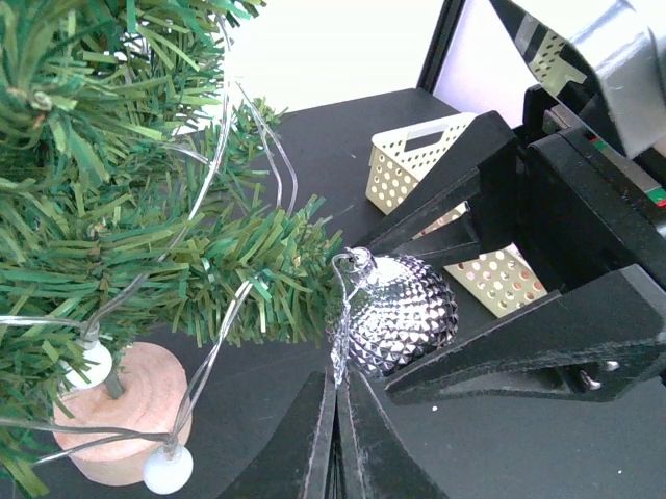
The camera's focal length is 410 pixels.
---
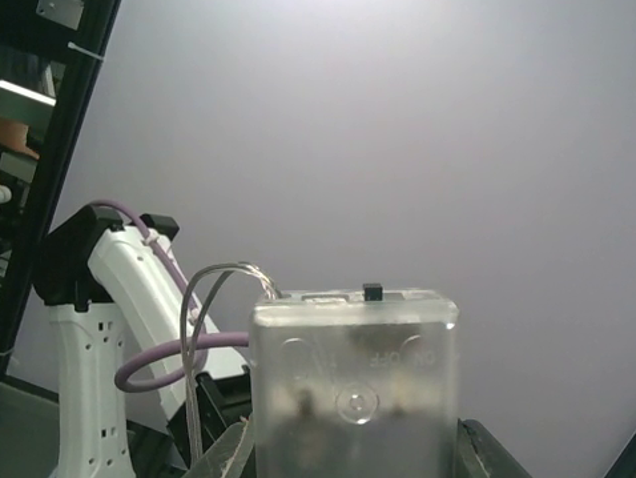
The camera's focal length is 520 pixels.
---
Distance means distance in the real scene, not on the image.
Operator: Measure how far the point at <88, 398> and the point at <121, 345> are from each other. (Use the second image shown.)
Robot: 5.8 cm
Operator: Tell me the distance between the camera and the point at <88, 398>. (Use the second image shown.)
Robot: 49.8 cm
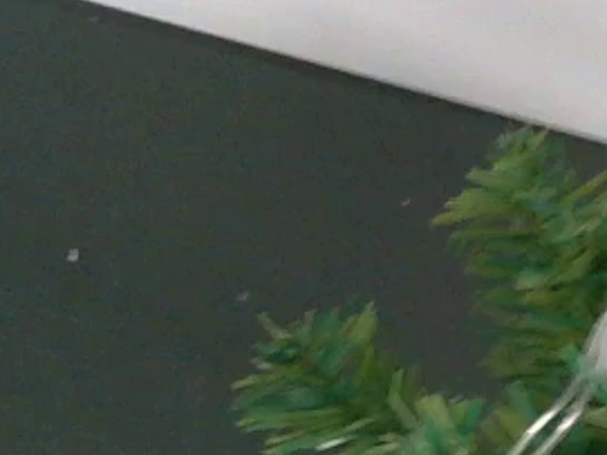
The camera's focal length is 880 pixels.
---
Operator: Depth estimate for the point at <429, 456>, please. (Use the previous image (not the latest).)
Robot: 8.1 cm
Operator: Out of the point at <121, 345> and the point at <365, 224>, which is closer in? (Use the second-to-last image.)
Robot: the point at <121, 345>
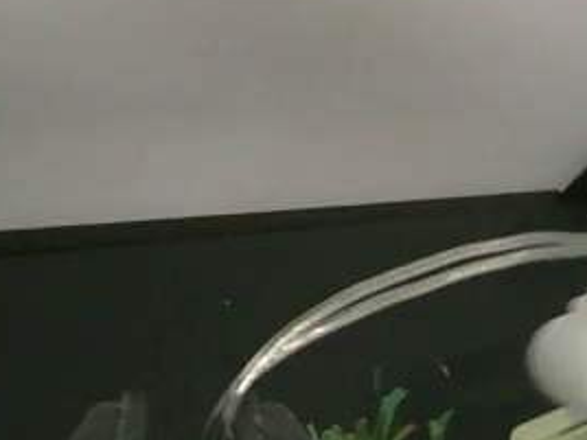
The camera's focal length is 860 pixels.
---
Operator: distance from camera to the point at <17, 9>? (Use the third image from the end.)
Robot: 88.1 cm
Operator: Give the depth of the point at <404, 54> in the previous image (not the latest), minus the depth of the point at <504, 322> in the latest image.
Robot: -13.4 cm
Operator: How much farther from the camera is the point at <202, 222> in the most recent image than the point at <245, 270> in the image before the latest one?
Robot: 18.7 cm
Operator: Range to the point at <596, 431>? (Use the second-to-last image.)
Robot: 14.3 cm
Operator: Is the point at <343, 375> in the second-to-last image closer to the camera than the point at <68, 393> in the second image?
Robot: yes
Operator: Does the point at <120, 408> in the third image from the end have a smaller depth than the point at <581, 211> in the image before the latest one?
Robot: no
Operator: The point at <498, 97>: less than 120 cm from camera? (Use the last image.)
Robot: yes
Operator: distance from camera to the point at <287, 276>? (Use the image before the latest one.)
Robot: 48.4 cm
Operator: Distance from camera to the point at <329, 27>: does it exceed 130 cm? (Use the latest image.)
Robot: no
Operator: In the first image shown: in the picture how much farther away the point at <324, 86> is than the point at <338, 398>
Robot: 65.8 cm
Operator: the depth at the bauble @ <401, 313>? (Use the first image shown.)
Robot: 13.1 cm
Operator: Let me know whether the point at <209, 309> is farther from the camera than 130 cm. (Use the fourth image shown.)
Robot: no
